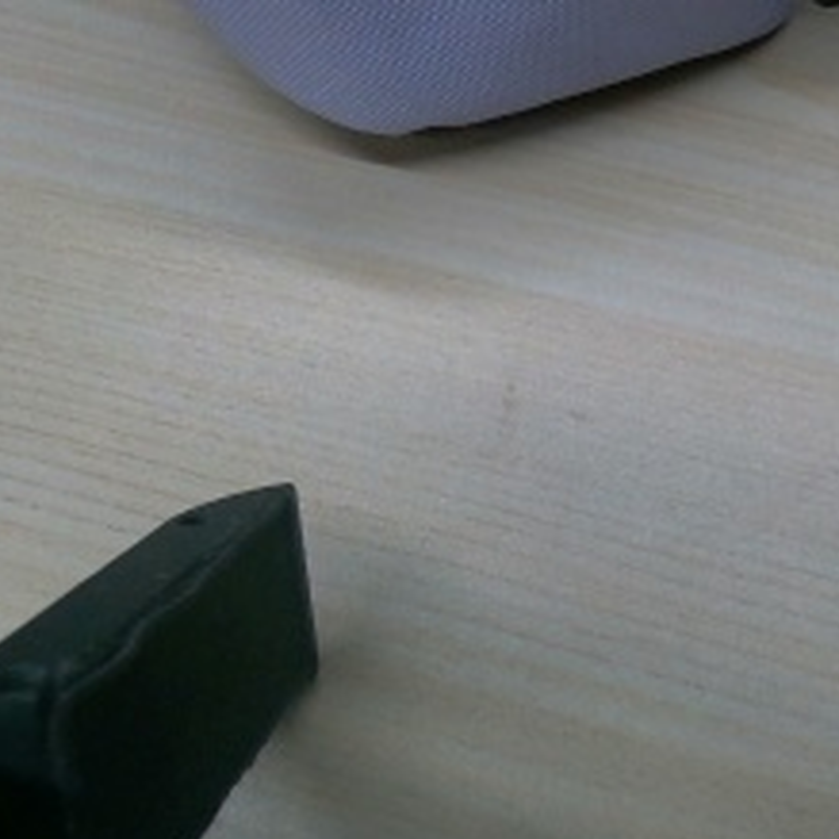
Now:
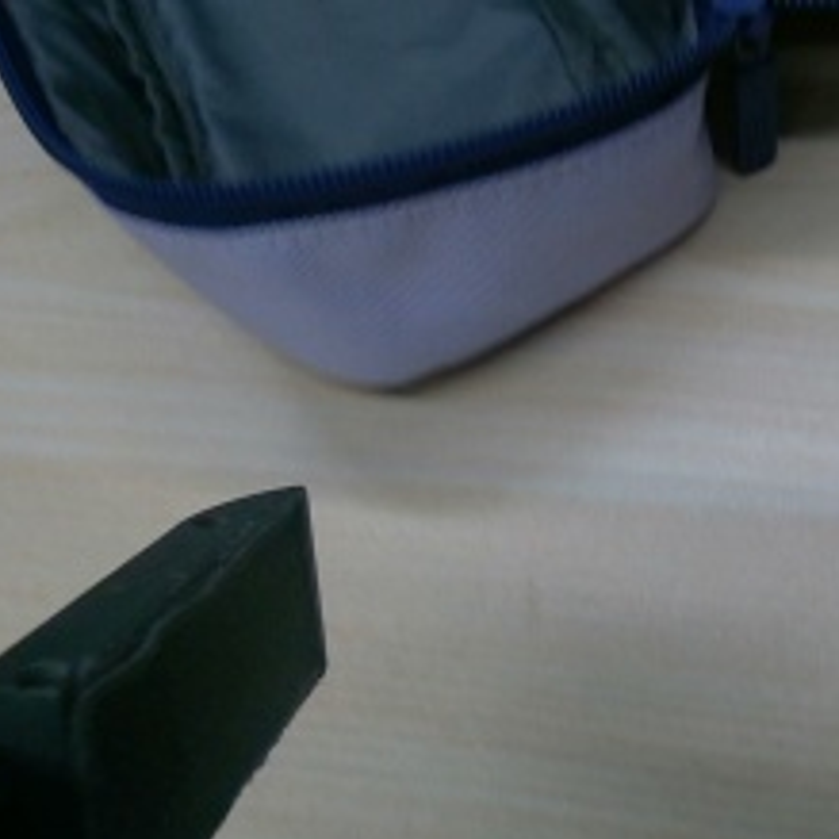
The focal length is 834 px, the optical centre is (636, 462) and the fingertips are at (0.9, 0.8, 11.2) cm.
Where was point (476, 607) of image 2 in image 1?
[441, 401]
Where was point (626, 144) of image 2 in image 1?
out of view
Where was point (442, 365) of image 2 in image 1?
[441, 125]
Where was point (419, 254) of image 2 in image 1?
out of view
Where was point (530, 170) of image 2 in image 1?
out of view
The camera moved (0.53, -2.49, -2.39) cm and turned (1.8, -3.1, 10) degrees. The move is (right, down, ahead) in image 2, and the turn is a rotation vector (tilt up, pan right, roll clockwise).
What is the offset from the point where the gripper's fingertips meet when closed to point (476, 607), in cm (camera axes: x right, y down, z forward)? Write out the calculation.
In image 1: (441, 401)
Lens distortion: small
Without the rotation = (441, 401) rotated by (-1.8, 3.1, -10) degrees = (483, 458)
Shift in y = 458 - 607 = -149 px
Pixels from centre = 458 - 462 = -4 px
Depth = (focal length * move down - pixels from centre * move ahead) / shift = (834 * (-2.49) - (-4) * (-2.39)) / (-149) = (-2076.66 - 9.56) / (-149) = -2086.22 / (-149) = 14.0 cm
Right of the camera = (x - centre x) * depth / focal length = (476 - 636) * 14.0 / 834 = -2.7 cm
Down from the camera = (y - centre y) * depth / focal length = (607 - 462) * 14.0 / 834 = 2.4 cm
Offset = (right, down, depth) - fingertips = (-2.7, 2.4, 14.0) - (0.9, 0.8, 11.2) = (-3.6, 1.6, 2.8) cm
Is that point where the fingertips would close? no
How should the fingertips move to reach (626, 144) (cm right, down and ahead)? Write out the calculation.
In image 1: out of view, so can't triangulate
Depth by eye ~ 14.1 cm
Right of the camera = (x - centre x) * depth / focal length = (626 - 636) * 14.1 / 834 = -0.2 cm
Down from the camera = (y - centre y) * depth / focal length = (144 - 462) * 14.1 / 834 = -5.4 cm
Offset = (right, down, depth) - fingertips = (-0.2, -5.4, 14.1) - (0.9, 0.8, 11.2) = (-1.1, -6.2, 2.9) cm
Is that point where the fingertips would close? no
